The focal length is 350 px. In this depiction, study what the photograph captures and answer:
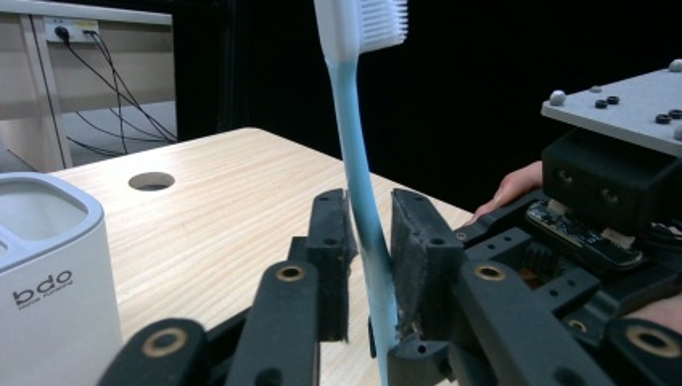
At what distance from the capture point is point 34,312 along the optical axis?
143 millimetres

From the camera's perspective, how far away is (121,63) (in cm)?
138.6

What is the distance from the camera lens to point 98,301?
170mm

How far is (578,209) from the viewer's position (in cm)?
15.4

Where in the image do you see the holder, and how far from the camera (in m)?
(49, 266), 0.140 m

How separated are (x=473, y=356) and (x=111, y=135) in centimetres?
212.5

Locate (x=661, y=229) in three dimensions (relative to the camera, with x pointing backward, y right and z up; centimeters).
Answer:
(-14.3, 13.4, -1.5)

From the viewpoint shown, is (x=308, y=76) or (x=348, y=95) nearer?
(x=348, y=95)

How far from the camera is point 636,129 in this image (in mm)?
125

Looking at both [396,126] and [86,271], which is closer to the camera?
[86,271]

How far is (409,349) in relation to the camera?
0.387ft

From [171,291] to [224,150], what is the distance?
28.5 cm

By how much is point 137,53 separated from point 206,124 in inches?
16.35

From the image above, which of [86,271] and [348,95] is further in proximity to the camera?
[86,271]

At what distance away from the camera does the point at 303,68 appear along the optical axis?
3.881 feet

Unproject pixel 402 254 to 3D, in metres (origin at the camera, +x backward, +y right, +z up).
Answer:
(-0.088, 0.016, -0.016)

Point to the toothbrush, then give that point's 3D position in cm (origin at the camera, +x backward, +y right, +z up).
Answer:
(359, 172), at (-9.1, 0.5, 0.5)

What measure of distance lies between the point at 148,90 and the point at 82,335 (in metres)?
1.61

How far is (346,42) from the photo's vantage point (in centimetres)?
9.9
